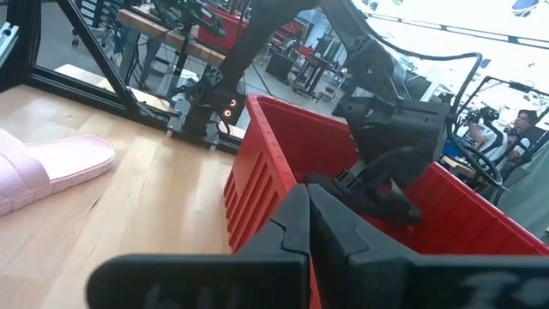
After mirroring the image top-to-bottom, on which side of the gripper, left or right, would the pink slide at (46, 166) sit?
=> Left
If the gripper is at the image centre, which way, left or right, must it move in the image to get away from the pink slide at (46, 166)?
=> Right
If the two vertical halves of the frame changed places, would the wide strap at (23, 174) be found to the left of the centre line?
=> No
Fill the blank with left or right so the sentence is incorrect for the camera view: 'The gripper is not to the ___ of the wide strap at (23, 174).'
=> Right
